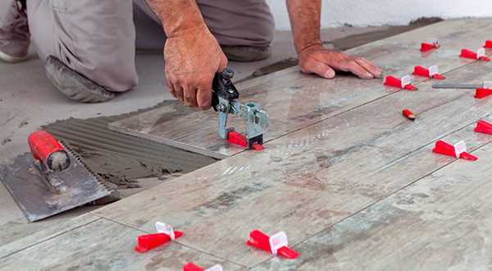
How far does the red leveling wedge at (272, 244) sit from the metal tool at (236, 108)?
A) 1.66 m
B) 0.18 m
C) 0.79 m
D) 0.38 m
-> D
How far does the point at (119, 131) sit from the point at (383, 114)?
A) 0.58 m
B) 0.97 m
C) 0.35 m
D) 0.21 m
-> A
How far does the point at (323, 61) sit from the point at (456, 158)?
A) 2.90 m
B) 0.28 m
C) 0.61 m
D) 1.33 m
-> C
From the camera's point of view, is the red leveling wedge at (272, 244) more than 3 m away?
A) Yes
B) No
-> B
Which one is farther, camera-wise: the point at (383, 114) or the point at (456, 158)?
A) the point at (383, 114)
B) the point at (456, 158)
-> A
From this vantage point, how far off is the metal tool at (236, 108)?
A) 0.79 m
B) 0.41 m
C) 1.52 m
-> C
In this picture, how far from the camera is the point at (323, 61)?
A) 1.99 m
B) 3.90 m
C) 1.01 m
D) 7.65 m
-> A
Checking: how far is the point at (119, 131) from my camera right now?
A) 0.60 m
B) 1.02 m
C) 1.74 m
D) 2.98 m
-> C
